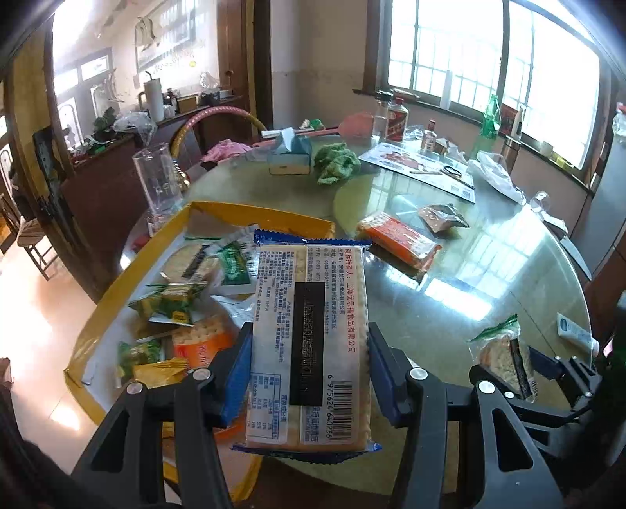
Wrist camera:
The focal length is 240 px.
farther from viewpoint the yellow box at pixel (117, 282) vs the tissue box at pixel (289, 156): tissue box
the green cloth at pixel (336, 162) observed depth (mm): 466
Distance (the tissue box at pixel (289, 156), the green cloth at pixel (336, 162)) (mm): 98
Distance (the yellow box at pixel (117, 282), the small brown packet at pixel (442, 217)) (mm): 500
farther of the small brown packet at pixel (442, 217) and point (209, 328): small brown packet at pixel (442, 217)
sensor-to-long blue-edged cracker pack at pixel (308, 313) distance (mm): 112
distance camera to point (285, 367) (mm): 100
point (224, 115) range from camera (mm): 1275
